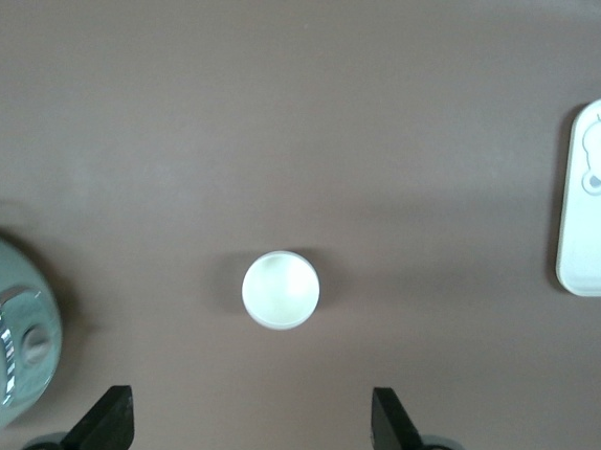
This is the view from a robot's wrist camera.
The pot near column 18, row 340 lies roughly 13 inches from the fingertips.
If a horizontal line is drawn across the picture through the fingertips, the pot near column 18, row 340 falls above it.
